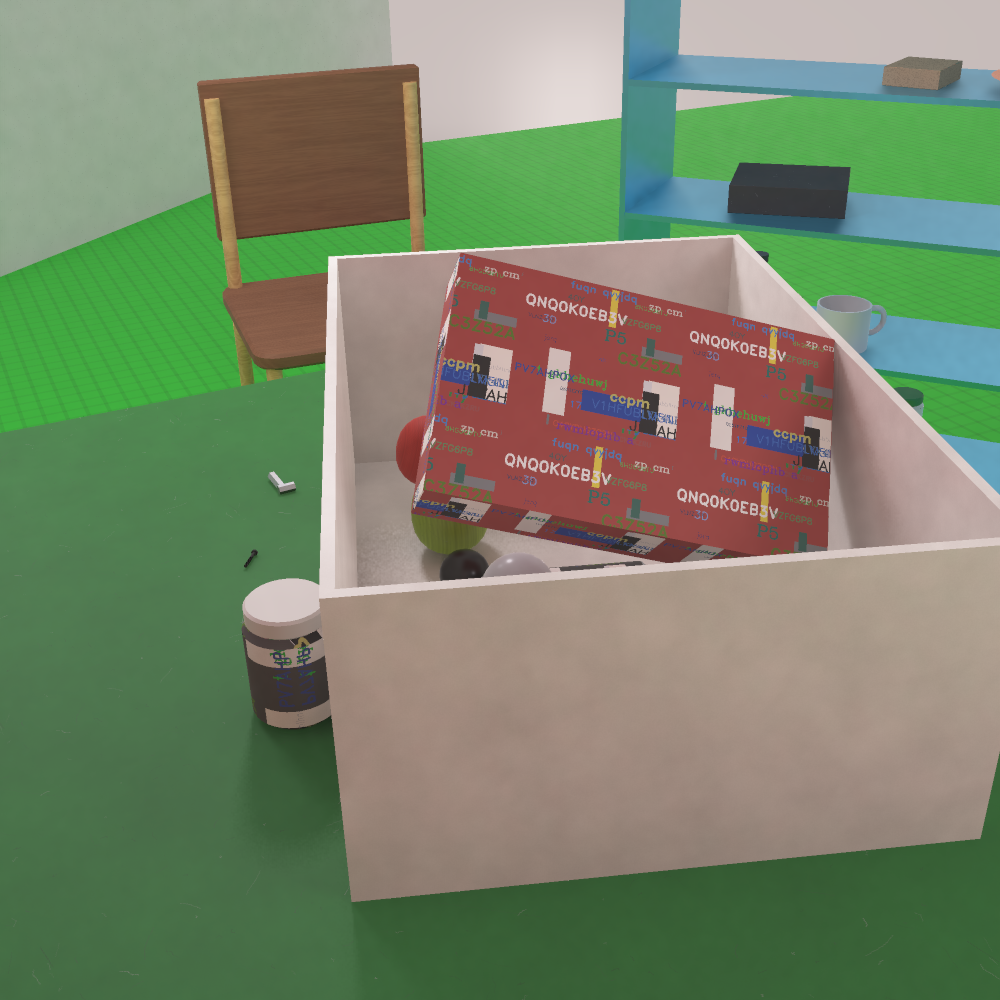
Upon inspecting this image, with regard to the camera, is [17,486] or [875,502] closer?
[875,502]

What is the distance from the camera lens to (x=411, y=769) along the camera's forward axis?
0.705m

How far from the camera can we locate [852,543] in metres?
0.944

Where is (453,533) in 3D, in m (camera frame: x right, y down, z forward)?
(-0.040, 0.029, 1.061)

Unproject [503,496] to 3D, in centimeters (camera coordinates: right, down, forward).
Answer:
(0.2, -0.2, 84.7)

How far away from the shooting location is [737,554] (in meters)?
0.881

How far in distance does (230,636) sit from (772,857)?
1.532ft

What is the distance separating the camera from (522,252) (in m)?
1.180

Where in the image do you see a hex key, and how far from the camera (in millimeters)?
(281, 485), 1215 millimeters

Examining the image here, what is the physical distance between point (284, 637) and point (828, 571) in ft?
1.244

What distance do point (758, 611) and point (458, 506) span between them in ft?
0.835

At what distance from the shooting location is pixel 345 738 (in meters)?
0.689

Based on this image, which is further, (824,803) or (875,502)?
(875,502)

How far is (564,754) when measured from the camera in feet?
2.339

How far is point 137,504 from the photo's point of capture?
3.948 feet

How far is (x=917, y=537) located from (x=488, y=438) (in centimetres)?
29.9

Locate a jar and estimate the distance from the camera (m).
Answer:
(286, 654), 0.856 m

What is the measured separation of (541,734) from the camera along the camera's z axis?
0.704 meters

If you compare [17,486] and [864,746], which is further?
[17,486]
